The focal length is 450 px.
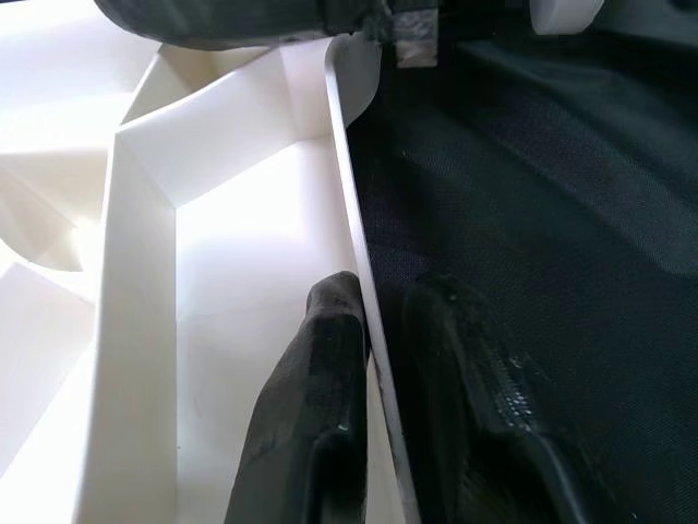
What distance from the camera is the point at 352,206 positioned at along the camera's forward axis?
0.092 meters

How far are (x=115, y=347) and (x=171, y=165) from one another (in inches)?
2.19

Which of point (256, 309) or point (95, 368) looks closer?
point (95, 368)

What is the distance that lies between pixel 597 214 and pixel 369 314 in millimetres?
86

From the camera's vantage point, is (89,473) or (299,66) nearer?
(89,473)

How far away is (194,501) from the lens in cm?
10.1

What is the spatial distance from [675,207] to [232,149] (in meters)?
0.131

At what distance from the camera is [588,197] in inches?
5.15

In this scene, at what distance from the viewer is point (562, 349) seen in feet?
0.363

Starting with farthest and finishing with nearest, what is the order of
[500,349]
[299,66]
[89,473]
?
[299,66] > [89,473] > [500,349]

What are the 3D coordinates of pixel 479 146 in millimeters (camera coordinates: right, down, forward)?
(40, -36, 141)

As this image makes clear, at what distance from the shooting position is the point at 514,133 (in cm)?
14.0

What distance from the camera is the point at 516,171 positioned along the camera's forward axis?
136 mm

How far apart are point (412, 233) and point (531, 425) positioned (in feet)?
0.264

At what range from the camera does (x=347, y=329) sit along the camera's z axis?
7.2 centimetres

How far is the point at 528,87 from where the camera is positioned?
0.474 ft

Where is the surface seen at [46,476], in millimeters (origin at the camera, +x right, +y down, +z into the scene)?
(-74, 52, 107)

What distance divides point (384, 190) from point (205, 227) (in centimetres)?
5.8

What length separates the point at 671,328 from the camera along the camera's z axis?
112mm

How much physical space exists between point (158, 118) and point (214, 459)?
8.8 centimetres

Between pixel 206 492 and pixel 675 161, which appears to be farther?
pixel 675 161

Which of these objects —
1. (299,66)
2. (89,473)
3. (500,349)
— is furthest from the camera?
(299,66)

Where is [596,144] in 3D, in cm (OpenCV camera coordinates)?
(7.5, -3.6, 13.6)
